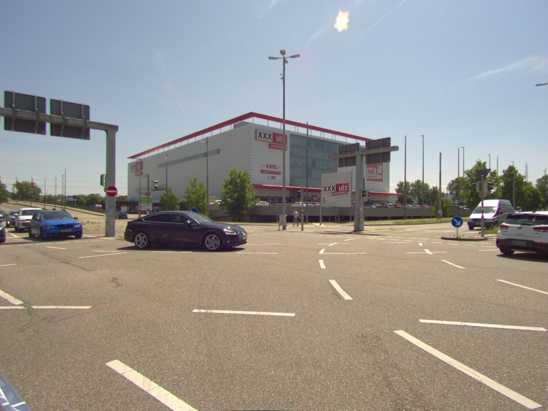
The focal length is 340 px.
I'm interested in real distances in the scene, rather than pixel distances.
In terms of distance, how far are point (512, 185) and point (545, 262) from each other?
255ft

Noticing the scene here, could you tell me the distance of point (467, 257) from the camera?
11.1 meters

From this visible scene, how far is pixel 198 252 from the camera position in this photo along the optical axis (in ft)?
37.8

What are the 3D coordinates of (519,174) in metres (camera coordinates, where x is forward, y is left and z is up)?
(73.46, -51.32, 6.33)

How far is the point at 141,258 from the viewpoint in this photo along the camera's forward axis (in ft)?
33.2

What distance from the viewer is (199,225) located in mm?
12120

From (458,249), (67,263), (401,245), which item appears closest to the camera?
(67,263)

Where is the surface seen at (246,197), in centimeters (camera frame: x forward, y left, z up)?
(4936, 400, 112)

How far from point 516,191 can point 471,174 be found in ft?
59.7

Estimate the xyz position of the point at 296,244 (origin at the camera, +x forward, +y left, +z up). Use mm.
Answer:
(15142, -997, -1690)

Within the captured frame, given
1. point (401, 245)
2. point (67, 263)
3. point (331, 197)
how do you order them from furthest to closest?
point (331, 197) > point (401, 245) > point (67, 263)

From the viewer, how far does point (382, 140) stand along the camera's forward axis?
83.3 feet

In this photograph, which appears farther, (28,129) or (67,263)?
(28,129)

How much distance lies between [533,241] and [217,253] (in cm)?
937

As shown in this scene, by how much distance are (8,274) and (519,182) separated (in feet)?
288

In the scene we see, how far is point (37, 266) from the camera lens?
8.62 meters

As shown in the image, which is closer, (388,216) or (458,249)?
(458,249)

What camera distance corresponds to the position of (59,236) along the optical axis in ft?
53.8

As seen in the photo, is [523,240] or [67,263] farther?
[523,240]

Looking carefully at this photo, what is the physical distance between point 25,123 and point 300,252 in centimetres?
1459

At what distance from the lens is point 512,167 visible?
2957 inches

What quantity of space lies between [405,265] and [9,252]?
12859mm

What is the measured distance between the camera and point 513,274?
7949 millimetres
